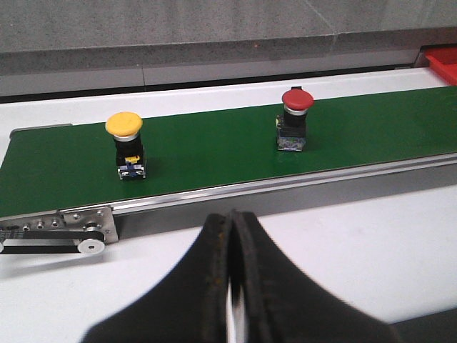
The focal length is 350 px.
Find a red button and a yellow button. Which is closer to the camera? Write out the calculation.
Red button: pixel (297, 99), depth ≈ 42.2 cm
Yellow button: pixel (124, 124), depth ≈ 37.5 cm
Depths: 37.5 < 42.2
Answer: yellow button
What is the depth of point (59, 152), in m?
0.445
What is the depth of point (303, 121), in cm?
43.3
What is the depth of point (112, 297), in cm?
38.0
